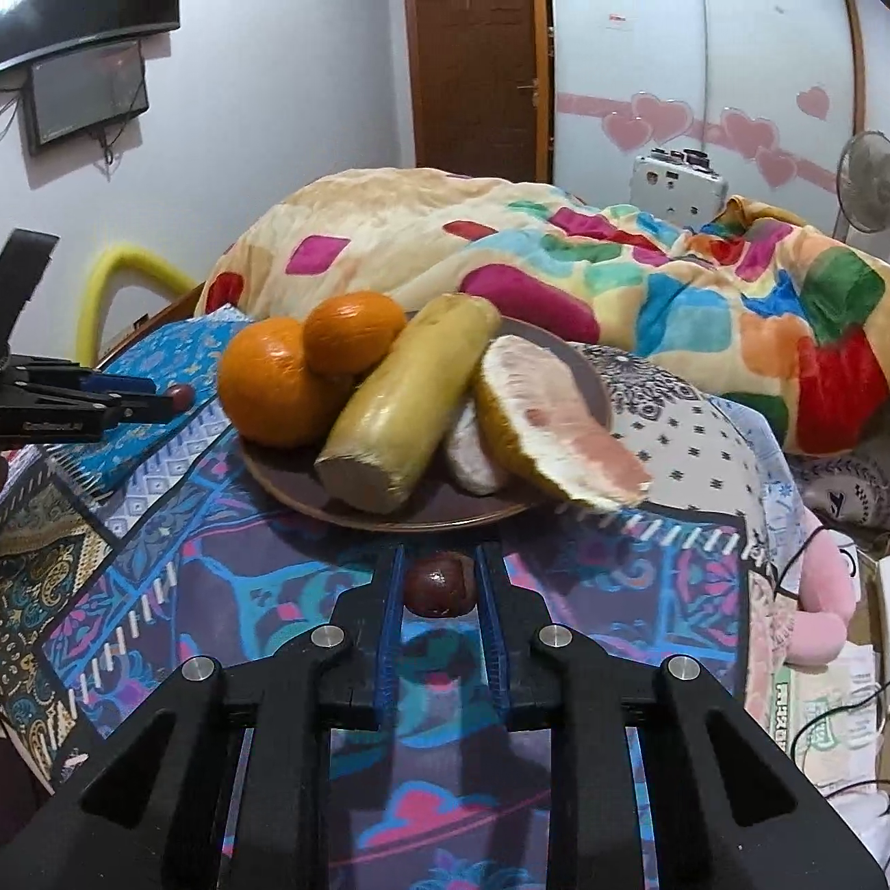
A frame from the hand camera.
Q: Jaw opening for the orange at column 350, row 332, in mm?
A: 42 mm
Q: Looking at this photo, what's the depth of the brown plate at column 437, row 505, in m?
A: 0.168 m
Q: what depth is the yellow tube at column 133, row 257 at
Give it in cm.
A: 95.7 cm
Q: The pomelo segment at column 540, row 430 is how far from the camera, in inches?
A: 6.0 in
